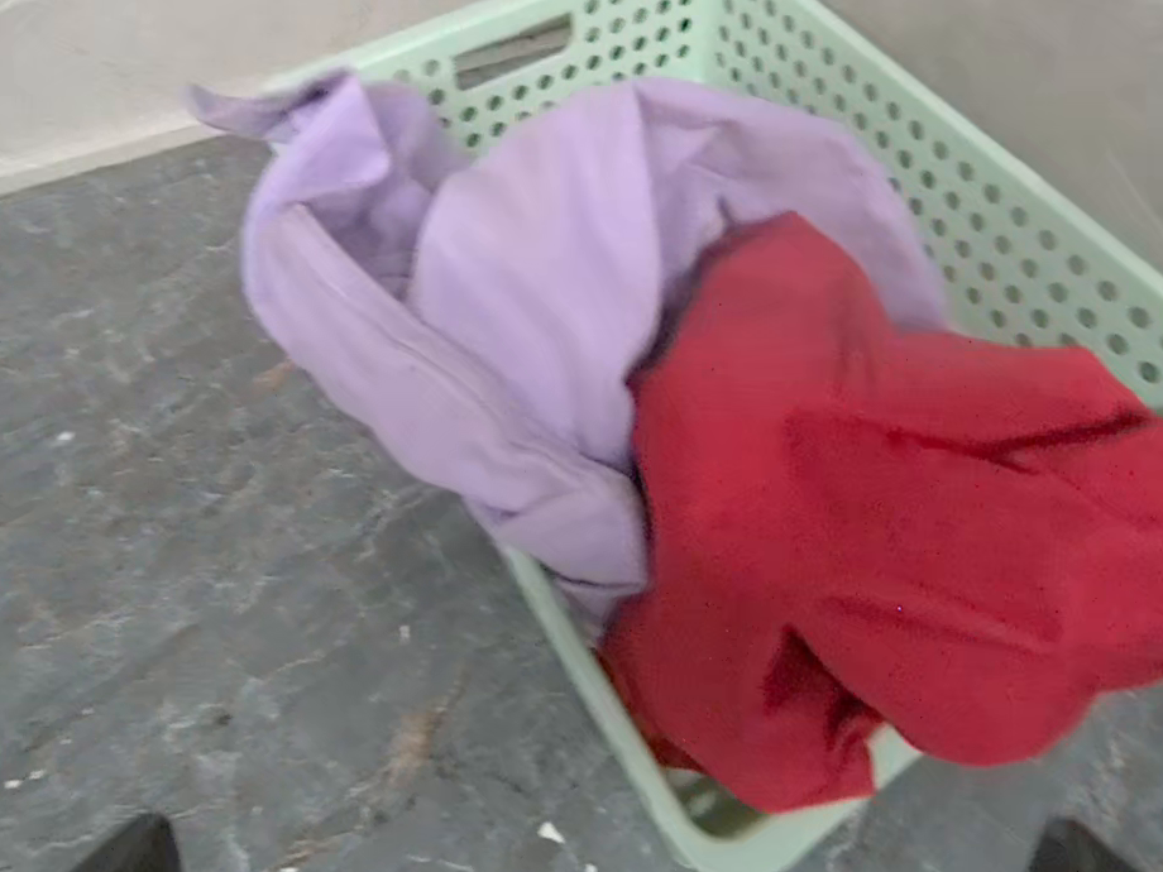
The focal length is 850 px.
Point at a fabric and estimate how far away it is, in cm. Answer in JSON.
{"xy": [952, 545], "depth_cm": 19.5}
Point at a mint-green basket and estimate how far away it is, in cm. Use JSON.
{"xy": [681, 8], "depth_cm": 45.5}
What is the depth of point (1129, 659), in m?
0.19
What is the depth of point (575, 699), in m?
0.31
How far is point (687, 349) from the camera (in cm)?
23.3
